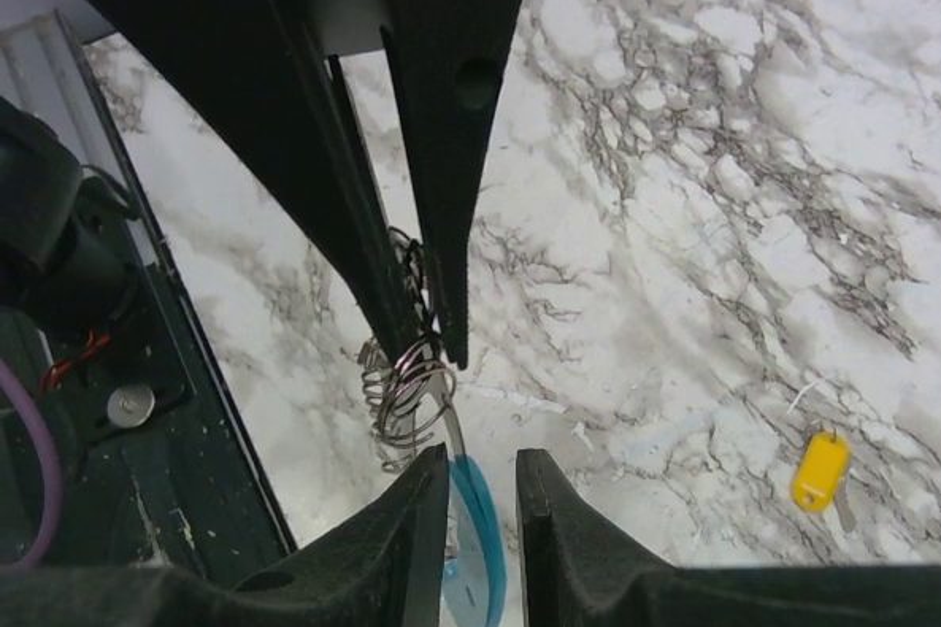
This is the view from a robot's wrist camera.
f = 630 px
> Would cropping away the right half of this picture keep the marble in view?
No
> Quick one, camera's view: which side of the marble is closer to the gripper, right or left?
Left
